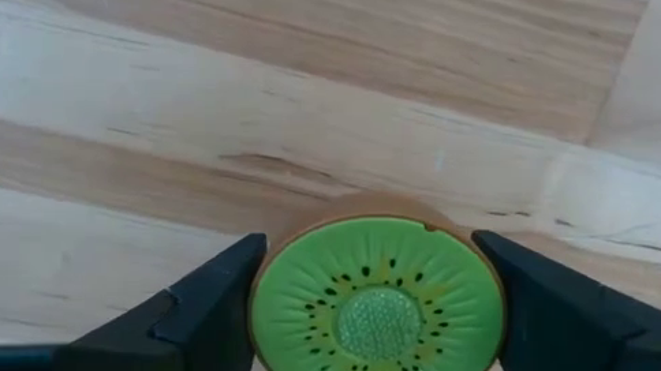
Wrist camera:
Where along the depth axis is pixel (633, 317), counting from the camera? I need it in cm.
That's 6.4 centimeters.
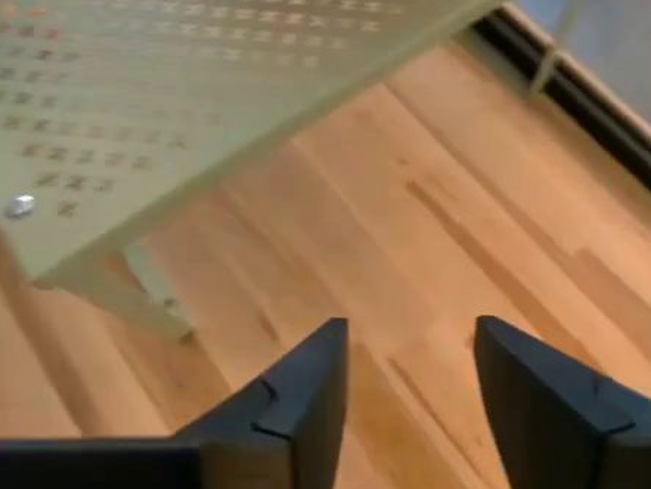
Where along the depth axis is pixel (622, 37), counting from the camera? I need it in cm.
That's 124.2 centimeters.
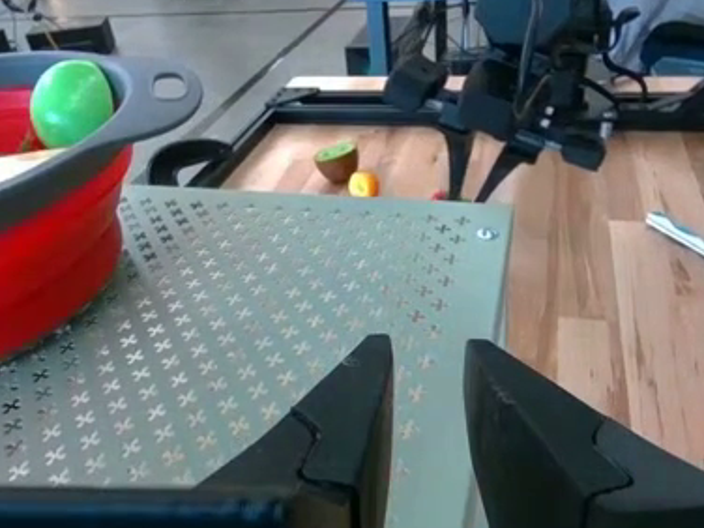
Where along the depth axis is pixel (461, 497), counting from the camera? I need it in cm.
That's 17.2 centimeters.
